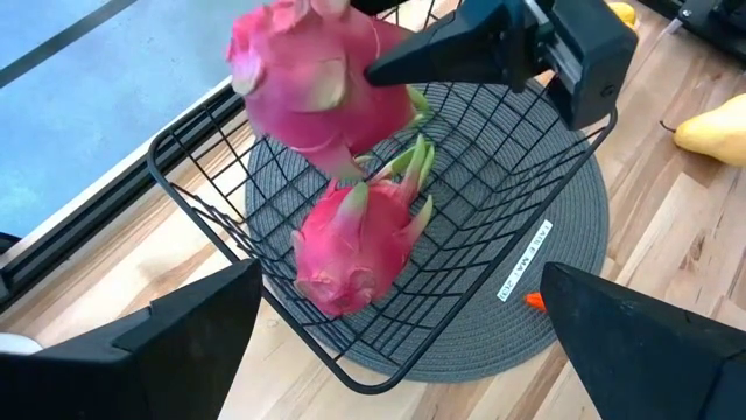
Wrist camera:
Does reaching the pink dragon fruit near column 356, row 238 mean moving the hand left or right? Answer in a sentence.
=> The pink dragon fruit near column 356, row 238 is positioned to the gripper's left.
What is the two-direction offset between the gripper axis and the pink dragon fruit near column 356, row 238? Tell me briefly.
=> Move 2.5 centimetres to the left and 5.6 centimetres down.
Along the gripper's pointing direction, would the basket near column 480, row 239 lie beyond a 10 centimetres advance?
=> Yes
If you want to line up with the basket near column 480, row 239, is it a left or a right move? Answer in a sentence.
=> To bring the tool in line with the basket near column 480, row 239, nudge it right.
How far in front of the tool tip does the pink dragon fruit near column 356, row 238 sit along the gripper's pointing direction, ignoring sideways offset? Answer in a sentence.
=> For the fingertips to be even with the pink dragon fruit near column 356, row 238, the arm must advance 15.7 centimetres.
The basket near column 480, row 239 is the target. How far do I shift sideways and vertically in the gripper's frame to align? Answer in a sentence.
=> The gripper should go 9.4 centimetres to the right and 9.7 centimetres down.
